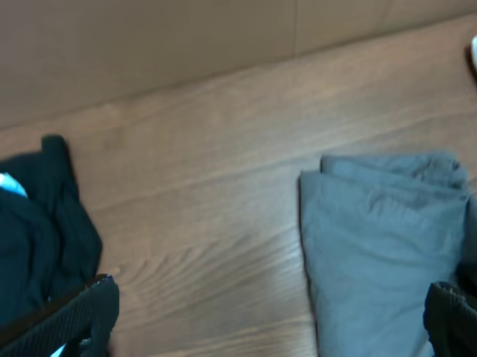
Q: Along the approach direction, how far must the gripper still advance to reach the black garment at (x=28, y=246)?
A: ~25.8cm
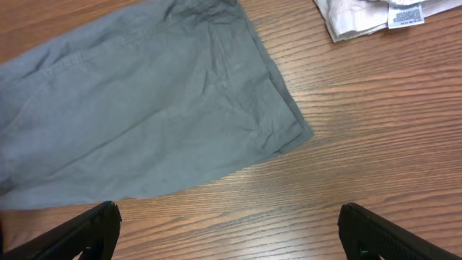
Q: Along the approach direction, how far must the gripper still advance to reach the small tag at (x=405, y=14)?
A: ~25.4cm
